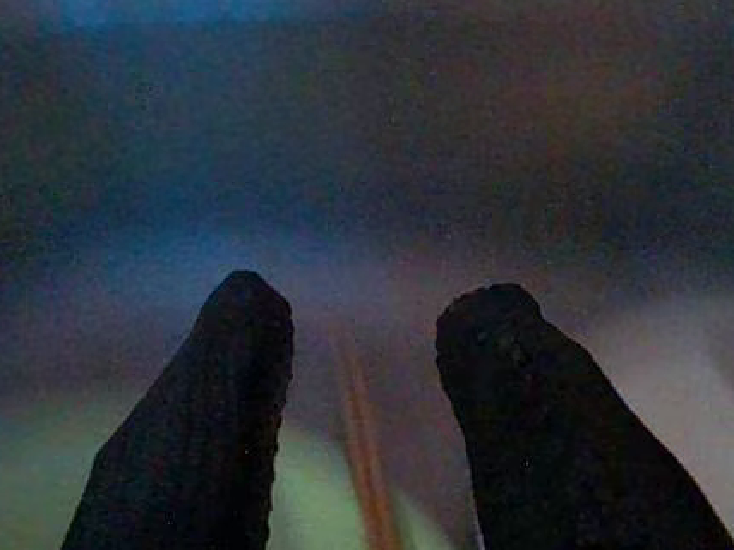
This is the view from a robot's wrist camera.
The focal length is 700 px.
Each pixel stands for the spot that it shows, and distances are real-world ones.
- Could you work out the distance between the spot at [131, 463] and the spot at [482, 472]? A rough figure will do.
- Close to 4 centimetres.
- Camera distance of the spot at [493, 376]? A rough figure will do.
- 8 centimetres.
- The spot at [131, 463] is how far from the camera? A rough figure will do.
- Roughly 6 centimetres from the viewpoint.
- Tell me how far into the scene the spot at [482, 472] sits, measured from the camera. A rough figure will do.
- 8 centimetres, roughly.
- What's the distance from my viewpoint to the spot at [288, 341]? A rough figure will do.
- About 10 centimetres from the camera.
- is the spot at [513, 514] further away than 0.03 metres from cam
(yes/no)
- yes
